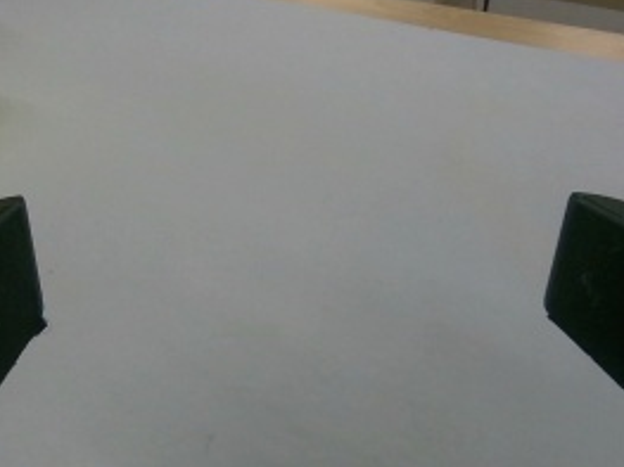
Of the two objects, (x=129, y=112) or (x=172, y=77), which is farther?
(x=172, y=77)

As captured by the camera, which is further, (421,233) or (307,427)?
(421,233)

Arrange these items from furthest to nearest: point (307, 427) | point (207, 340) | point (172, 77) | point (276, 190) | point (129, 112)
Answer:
point (172, 77)
point (129, 112)
point (276, 190)
point (207, 340)
point (307, 427)

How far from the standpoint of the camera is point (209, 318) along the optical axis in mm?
194

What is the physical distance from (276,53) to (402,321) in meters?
0.23

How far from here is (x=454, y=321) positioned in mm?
198

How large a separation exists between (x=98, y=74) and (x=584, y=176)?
0.956ft

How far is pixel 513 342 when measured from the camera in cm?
19.2

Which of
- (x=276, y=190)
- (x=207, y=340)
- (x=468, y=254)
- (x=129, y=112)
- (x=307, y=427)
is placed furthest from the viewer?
(x=129, y=112)

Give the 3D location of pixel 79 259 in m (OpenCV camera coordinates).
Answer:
(-0.100, 0.011, 0.212)

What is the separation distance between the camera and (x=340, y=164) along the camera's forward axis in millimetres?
264

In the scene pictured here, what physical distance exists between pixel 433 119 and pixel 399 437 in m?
0.19

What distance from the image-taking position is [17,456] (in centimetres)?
15.4

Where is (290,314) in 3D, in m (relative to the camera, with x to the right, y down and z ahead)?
(-0.009, 0.031, 0.198)

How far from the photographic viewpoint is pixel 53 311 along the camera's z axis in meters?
0.19

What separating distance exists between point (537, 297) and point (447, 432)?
0.07 metres

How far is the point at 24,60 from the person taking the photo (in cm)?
34.2

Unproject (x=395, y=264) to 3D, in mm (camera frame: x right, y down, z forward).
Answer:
(33, 13, 217)

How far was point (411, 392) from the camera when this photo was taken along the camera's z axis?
17.7 centimetres

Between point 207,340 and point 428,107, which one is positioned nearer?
point 207,340

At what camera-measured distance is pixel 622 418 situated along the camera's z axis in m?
0.17

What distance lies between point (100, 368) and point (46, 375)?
0.063 ft

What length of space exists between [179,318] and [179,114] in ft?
0.48
